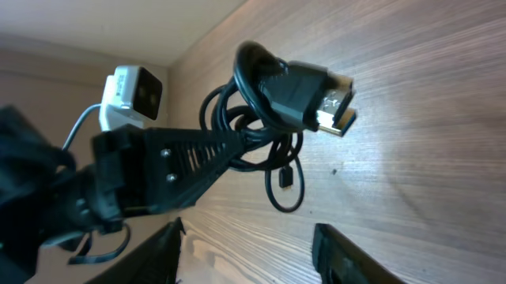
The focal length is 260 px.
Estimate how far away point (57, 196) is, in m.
0.20
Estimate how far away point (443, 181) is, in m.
0.28
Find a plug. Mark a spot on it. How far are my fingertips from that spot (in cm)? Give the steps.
Where the fingertips would meet: pixel (249, 235), depth ≈ 9.5 cm
Plug: pixel (308, 93), depth ≈ 15.6 cm
Forward = object depth − fingertip depth = 15.6 − 9.5 = 6.1 cm
Right of the fingertips ≈ 3.6 cm
Down from the fingertips ≈ -6.4 cm
Distance = √(forward² + right² + down²) = √(6.1² + 3.6² + (-6.4)²) = 9.5 cm
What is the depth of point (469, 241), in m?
0.26
